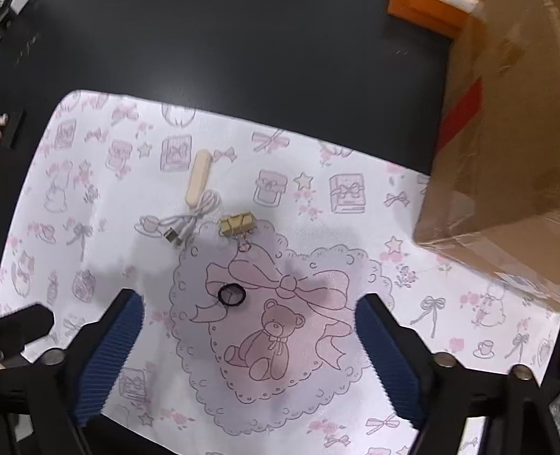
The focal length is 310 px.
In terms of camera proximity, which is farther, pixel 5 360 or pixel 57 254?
pixel 57 254

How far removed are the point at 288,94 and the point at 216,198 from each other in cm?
14.4

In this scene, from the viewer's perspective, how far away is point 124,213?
31.7cm

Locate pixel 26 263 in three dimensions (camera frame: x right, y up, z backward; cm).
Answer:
(-34.0, -5.5, -31.3)

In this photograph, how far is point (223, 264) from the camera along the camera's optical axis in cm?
30.7

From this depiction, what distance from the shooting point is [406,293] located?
297 mm

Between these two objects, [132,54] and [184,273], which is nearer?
[184,273]

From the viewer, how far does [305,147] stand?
32.0 cm

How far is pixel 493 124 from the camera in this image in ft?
0.594

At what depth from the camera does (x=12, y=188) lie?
329 millimetres

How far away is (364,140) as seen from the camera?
1.044ft

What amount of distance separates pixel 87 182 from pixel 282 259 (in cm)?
25.2

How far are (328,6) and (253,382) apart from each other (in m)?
0.477

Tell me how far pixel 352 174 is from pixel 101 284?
306 mm

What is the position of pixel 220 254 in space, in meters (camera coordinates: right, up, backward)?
(-0.060, -0.028, -0.308)

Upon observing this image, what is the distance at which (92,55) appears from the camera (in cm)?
35.2

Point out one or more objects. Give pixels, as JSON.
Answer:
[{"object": "black ring", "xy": [231, 294]}, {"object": "cardboard box", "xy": [538, 105]}]

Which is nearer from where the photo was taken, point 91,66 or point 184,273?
point 184,273
